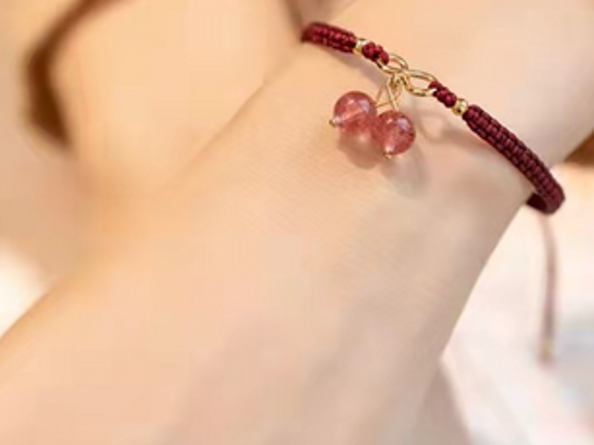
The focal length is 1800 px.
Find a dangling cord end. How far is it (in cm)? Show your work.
Pixel: (548, 295)
Edge pixels: (548, 217), (548, 366)
Apparent size = 366 - 217 = 149 px
Real size ≈ 3.8 cm
Depth = focal length * real size / apparent size = 1800 * 3.8 / 149 = 45.9 cm
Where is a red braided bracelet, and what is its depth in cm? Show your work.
Pixel: (401, 124)
Edge pixels: (302, 39), (564, 192)
Apparent size = sqrt((564 - 302)^2 + (192 - 39)^2) = 303 px
Real size ≈ 5.7 cm
Depth = focal length * real size / apparent size = 1800 * 5.7 / 303 = 33.9 cm
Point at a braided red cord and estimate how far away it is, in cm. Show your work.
Pixel: (471, 117)
Edge pixels: (310, 24), (564, 192)
Apparent size = sqrt((564 - 310)^2 + (192 - 24)^2) = 305 px
Real size ≈ 5.8 cm
Depth = focal length * real size / apparent size = 1800 * 5.8 / 305 = 34.2 cm
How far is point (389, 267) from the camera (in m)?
0.333
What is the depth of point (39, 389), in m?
0.307
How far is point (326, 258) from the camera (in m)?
0.326
